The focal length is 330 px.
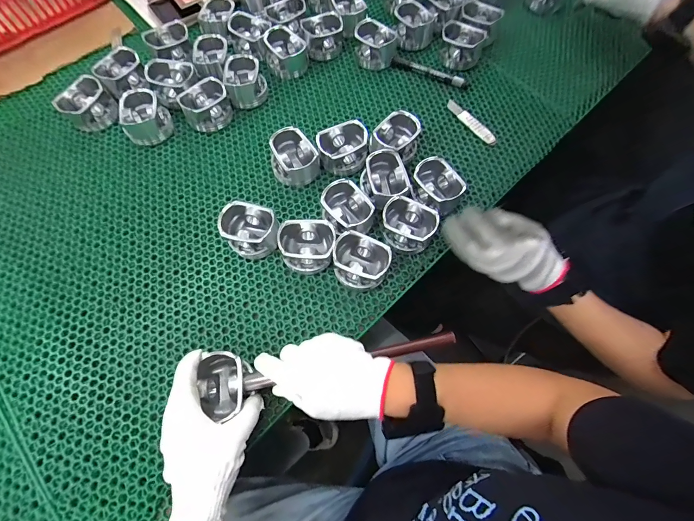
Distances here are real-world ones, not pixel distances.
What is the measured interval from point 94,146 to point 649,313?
941 mm

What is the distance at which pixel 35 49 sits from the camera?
0.631 metres

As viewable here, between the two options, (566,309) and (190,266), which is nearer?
(566,309)

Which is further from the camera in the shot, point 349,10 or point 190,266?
point 349,10

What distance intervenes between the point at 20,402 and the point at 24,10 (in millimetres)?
674

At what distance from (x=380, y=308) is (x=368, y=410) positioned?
0.468 ft

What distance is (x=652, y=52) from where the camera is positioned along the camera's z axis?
57.1 centimetres

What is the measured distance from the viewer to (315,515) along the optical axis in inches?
19.87

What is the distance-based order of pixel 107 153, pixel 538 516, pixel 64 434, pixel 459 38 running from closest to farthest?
pixel 538 516, pixel 64 434, pixel 107 153, pixel 459 38

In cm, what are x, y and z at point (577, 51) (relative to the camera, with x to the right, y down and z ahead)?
(43.9, -39.8, 63.6)

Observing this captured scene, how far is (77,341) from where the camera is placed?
434 mm

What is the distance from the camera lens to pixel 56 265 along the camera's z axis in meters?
0.476

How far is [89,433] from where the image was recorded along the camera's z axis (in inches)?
15.48

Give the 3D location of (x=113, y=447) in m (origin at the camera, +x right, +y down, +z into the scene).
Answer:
(-0.273, 0.218, 0.390)

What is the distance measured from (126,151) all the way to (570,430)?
696 mm

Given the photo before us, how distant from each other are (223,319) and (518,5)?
0.839 m

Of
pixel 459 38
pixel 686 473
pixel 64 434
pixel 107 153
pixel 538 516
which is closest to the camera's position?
pixel 538 516

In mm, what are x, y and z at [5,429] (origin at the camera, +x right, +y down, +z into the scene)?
(-406, 200, 395)

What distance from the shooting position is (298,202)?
0.514m

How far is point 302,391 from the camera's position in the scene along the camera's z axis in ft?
1.216

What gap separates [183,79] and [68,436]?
1.797 ft

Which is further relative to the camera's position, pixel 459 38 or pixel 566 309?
pixel 459 38

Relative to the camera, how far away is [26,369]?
1.377ft
